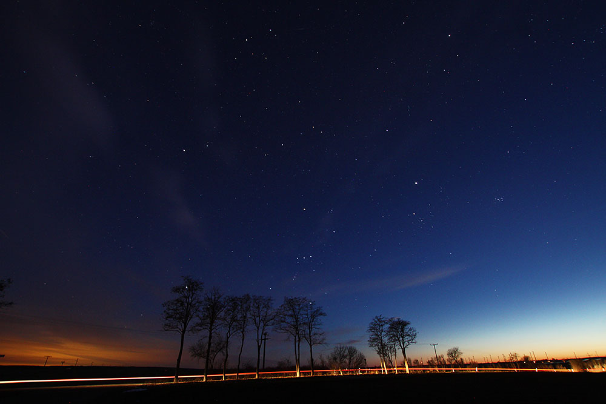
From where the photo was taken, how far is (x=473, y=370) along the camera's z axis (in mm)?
76250

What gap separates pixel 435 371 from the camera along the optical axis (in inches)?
2926

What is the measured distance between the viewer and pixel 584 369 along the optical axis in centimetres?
5000

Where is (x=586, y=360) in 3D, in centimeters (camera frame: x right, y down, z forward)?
(5295, 2956, 5088)

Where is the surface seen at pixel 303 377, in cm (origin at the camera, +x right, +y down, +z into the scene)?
(5, 2774, 4297)

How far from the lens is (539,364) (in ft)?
220

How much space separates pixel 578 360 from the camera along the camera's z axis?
52.3 metres

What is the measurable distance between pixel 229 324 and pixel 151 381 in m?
13.0

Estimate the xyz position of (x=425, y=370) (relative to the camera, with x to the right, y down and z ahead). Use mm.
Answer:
(34857, 48026, 77312)

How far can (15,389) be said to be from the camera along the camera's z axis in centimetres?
2772

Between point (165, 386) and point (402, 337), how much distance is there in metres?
55.2

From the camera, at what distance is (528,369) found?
6356 cm

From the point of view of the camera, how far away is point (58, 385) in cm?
3394

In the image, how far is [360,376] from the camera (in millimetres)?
43531
